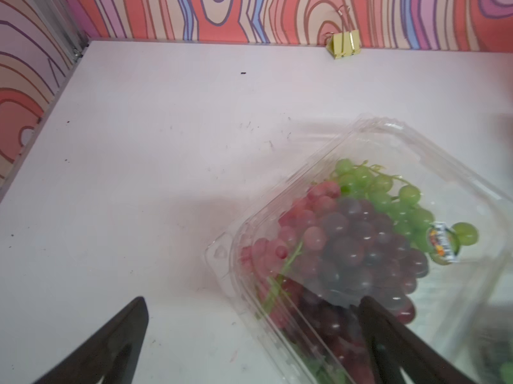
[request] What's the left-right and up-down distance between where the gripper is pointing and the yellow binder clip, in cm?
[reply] It needs 15.2 cm right and 12.9 cm up.
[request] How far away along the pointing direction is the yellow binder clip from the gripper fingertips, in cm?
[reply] Around 36.6 cm forward.
